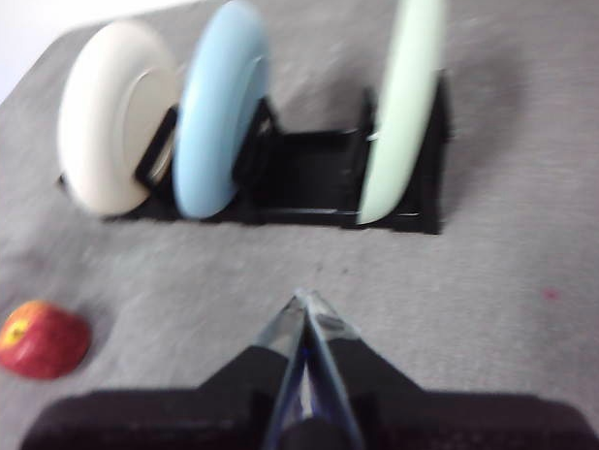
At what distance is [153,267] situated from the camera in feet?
1.552

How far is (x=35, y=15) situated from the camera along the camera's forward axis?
0.929m

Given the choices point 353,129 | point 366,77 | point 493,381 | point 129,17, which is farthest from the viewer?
point 129,17

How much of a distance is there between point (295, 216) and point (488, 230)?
0.173m

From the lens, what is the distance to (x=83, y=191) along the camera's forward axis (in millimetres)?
403

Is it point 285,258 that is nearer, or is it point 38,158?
point 285,258

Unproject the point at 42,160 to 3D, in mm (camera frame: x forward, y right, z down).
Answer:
(677, -393, -99)

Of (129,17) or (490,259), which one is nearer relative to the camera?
(490,259)

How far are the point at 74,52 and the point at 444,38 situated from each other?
715 mm

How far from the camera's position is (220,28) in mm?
318

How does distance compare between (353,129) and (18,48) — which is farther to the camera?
(18,48)

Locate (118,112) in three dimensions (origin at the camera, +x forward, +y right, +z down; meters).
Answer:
(0.396, -0.162, -0.101)

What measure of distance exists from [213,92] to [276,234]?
16.7 centimetres

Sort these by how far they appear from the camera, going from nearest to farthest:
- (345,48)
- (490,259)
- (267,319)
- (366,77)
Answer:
1. (490,259)
2. (267,319)
3. (366,77)
4. (345,48)

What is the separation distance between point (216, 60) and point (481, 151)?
9.87 inches

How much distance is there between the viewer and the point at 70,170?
388 millimetres

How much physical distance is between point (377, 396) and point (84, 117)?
1.248ft

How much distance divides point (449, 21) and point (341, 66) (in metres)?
0.136

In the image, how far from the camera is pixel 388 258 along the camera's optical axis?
38.0 centimetres

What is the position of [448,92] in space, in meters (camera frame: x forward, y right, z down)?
(0.459, 0.157, -0.140)

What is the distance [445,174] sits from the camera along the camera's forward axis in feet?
1.329

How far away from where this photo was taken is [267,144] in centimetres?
47.7

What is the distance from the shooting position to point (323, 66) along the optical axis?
0.563m
